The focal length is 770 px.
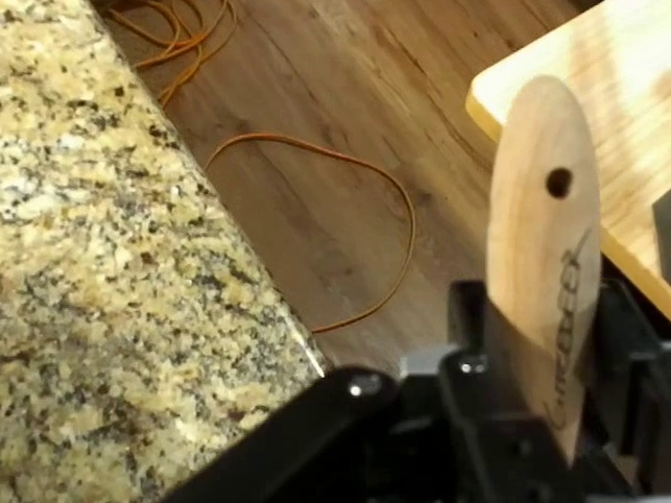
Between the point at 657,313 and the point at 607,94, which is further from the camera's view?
the point at 607,94

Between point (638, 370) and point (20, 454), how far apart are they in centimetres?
31.8

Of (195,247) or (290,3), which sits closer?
(195,247)

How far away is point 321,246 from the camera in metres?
1.43

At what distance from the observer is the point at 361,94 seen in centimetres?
162.2

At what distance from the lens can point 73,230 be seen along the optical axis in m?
0.42

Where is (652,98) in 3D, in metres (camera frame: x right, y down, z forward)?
(0.207, -0.100, 0.484)

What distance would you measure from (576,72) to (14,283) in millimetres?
354

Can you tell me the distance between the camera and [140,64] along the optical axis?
61.51 inches

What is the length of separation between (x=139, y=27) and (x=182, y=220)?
1300 millimetres

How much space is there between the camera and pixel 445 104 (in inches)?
64.58

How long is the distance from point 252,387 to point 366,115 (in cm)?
125.8

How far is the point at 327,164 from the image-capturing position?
1.52m

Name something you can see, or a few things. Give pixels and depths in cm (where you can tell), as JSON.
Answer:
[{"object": "wood floor", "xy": [357, 43], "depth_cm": 169.0}, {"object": "speckled stone tabletop", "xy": [46, 305], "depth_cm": 40.1}, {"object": "loose orange cord", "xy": [409, 232]}]

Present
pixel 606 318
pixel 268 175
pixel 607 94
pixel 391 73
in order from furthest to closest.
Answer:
pixel 391 73 → pixel 268 175 → pixel 607 94 → pixel 606 318

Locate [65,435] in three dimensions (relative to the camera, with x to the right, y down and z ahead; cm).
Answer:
(-12.5, 8.6, 37.0)

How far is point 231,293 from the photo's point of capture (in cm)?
41.7

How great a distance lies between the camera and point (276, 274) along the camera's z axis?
1.39 m
